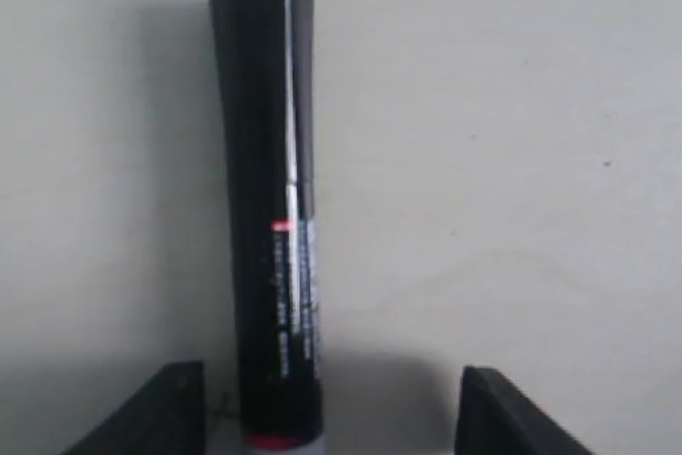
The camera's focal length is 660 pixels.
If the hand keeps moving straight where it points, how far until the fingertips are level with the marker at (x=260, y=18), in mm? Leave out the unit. 6
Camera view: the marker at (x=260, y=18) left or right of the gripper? left
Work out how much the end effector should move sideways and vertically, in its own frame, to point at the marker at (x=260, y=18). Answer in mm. 12 to the left, 68 up
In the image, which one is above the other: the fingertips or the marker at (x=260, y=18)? the marker at (x=260, y=18)
